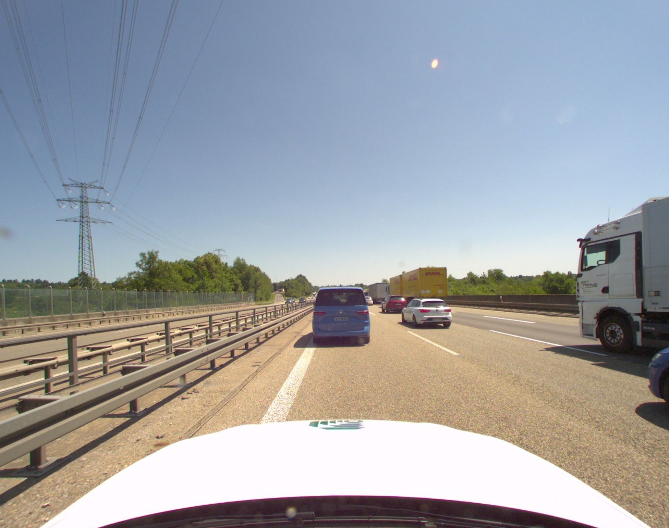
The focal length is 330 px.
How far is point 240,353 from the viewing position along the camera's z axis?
27.5 ft

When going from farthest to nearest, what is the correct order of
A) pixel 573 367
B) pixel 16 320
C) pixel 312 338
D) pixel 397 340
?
pixel 16 320
pixel 312 338
pixel 397 340
pixel 573 367

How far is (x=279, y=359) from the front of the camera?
8.08m

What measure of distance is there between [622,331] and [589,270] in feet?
6.32

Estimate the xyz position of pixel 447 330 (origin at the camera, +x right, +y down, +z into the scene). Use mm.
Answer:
(4940, 2891, 14384)

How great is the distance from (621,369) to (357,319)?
6.30 metres

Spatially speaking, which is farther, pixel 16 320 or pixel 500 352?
pixel 16 320

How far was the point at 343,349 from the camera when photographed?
954 cm

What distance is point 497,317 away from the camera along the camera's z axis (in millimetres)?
21648

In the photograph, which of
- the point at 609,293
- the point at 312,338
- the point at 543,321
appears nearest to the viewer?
the point at 609,293

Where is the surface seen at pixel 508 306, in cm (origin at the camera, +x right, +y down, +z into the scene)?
(1680, 412, 3206)

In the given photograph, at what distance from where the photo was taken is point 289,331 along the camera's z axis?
14.0 m

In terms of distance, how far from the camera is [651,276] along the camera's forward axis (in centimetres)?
774

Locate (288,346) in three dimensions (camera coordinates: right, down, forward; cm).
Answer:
(-147, 258, 1034)

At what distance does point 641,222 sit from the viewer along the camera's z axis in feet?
26.6

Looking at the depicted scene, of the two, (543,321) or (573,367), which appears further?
(543,321)

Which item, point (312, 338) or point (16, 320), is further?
point (16, 320)

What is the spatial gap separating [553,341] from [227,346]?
10.1m

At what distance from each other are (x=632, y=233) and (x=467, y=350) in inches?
190

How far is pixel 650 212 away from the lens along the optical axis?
780 centimetres

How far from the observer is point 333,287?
424 inches

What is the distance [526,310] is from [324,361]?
24.6 m

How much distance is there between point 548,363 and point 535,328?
869cm
